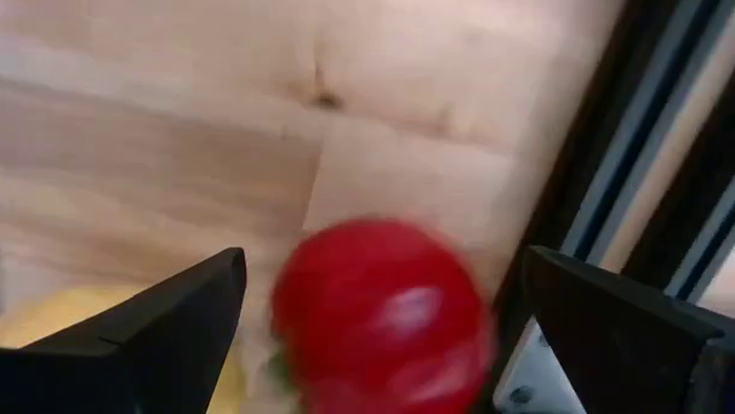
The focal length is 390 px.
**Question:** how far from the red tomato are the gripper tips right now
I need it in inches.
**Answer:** 0.8 inches

